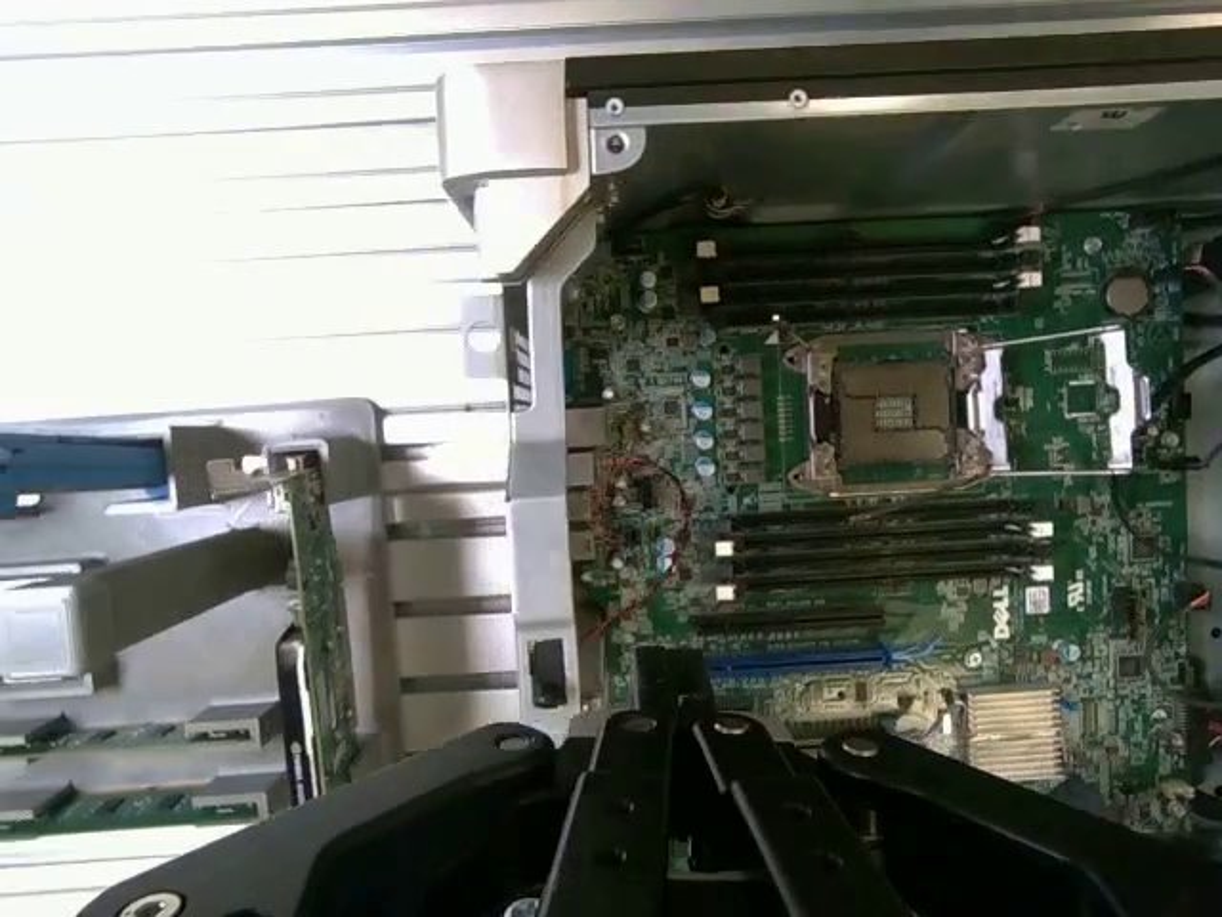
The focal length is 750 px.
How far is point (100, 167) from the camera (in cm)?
37.6
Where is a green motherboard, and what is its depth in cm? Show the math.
Location: (808, 511)
Edge pixels: (584, 536), (1185, 518)
Apparent size = sqrt((1185 - 584)^2 + (536 - 518)^2) = 601 px
Physical size ≈ 29.1 cm
Distance = focal length * physical size / apparent size = 750 * 29.1 / 601 = 36.3 cm
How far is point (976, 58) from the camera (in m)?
0.21
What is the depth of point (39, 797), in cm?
36.6
